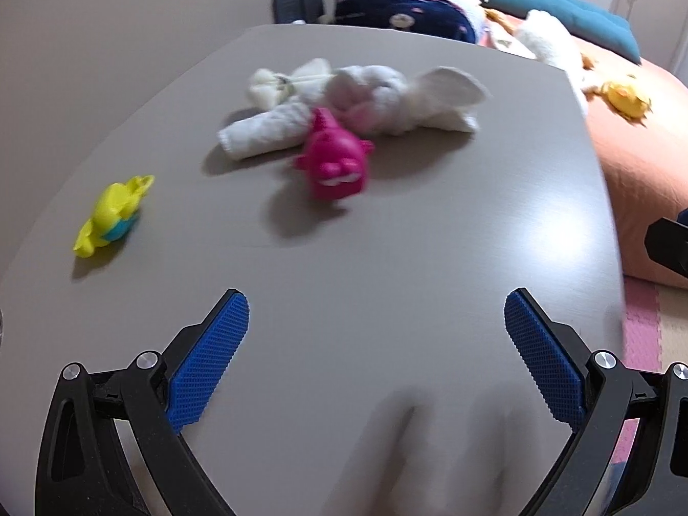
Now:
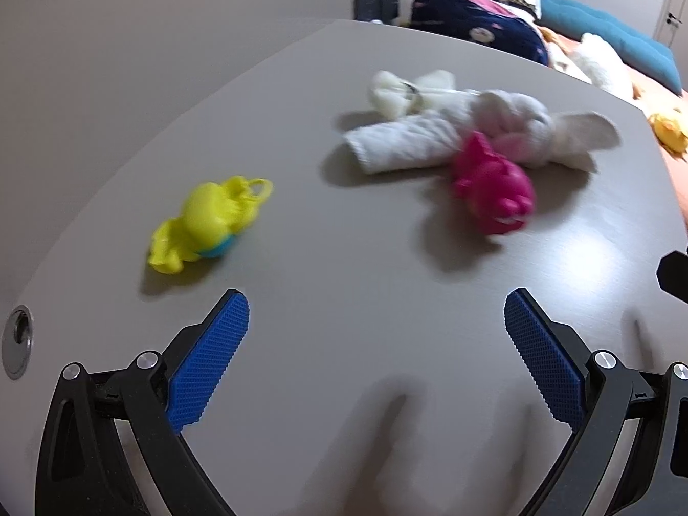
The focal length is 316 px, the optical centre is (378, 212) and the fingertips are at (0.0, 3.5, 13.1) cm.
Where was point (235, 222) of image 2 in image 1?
[123, 209]
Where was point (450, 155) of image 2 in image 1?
[305, 133]
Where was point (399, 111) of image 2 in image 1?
[272, 102]
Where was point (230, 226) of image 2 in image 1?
[119, 213]
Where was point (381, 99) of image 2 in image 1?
[255, 94]
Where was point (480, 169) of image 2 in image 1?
[313, 140]
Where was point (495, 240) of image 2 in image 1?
[340, 206]
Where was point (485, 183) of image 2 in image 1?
[313, 151]
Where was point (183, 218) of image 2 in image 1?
[94, 211]
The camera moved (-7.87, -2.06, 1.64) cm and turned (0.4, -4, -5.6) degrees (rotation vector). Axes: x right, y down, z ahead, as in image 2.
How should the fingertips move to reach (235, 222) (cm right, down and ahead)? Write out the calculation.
Same point in image 1: (123, 209)
Lens distortion: too large to triangulate
Depth ~ 14.9 cm
Right of the camera ~ -7.3 cm
Down from the camera ~ 0.5 cm
Offset = (right, down, depth) - fingertips = (-7.3, 0.5, 14.9) - (0.0, 3.5, 13.1) = (-7.3, -3.0, 1.8) cm
If I closed now, would that point be between the fingertips? no
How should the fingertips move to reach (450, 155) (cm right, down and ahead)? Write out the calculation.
Same point in image 1: (305, 133)
Lens distortion: small
With the camera's turn undone = (305, 133) rotated by (-0.4, 4, 5.6) degrees = (336, 131)
Disparity in x = 336 - 450 = -114 px
Pixels from centre = 336 - 378 = -42 px
Depth = (focal length * move right - pixels from centre * move ahead) / disparity = (316 * (-7.87) - (-42) * 1.64) / (-114) = (-2486.92 - (-68.88)) / (-114) = -2418.04 / (-114) = 21.2 cm
Right of the camera ~ 5.0 cm
Down from the camera ~ -3.9 cm
Offset = (right, down, depth) - fingertips = (5.0, -3.9, 21.2) - (0.0, 3.5, 13.1) = (5.0, -7.4, 8.1) cm
If I closed now, would that point be between the fingertips? no
